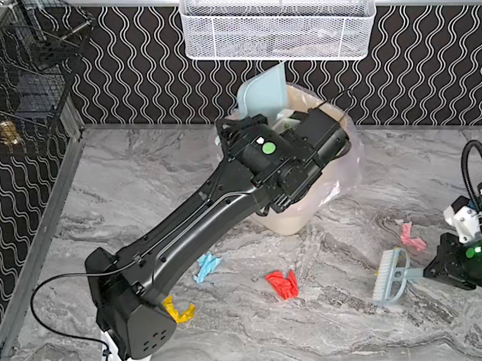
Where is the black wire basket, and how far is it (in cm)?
(12, 90), 94.1 cm
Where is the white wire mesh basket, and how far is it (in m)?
(298, 22), 1.039 m
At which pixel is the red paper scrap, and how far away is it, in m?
(286, 286), 0.911 m
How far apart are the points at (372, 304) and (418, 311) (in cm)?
9.2
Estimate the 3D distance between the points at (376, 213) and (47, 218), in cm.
81.3
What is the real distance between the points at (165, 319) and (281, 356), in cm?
42.2
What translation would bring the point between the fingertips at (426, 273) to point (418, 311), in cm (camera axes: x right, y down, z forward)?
3.9, 11.3, 14.8
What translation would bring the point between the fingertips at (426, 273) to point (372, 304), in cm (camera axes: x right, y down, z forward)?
-5.2, 10.1, 15.6
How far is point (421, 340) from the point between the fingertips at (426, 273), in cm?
20.1
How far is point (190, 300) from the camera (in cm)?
91.7
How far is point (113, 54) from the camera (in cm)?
109.0
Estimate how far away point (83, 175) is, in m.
1.138
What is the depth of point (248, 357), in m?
0.844
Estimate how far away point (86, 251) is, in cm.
99.4
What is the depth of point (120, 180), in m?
1.111
